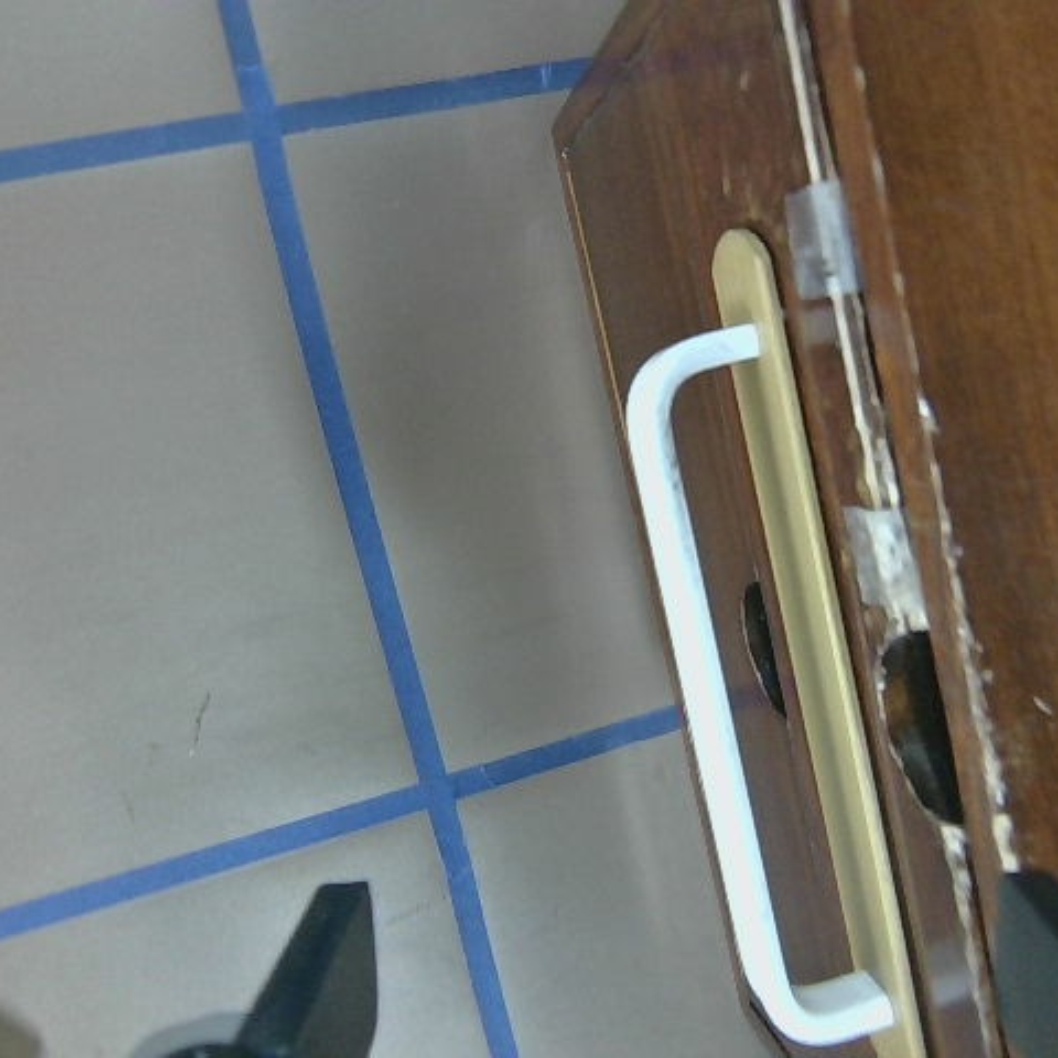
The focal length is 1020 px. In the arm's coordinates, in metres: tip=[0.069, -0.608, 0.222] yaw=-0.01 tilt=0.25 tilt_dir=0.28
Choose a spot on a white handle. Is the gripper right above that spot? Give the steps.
White handle: at (845, 1008)
Where the gripper would land: (492, 668)
Gap right in the image ≈ 0.061 m
Gap up in the image ≈ -0.058 m
Image right, in the arm's axes = (cos(yaw), sin(yaw)) = (cos(-0.01), sin(-0.01)) = (1.000, -0.010)
Image up, in the arm's axes = (-sin(yaw), cos(yaw)) = (0.010, 1.000)
Move = gap right × image right + gap up × image up = 0.061 × (1.000, -0.010) + (-0.058) × (0.010, 1.000) = (0.060, -0.059) m
Goal = tip + move = (0.069, -0.608) + (0.060, -0.059) = (0.129, -0.667) m
Length of the move = √(0.060² + (-0.059)²) = 0.084 m
Lined up (within 0.02 m)? 0.084 ≥ 0.02, so no
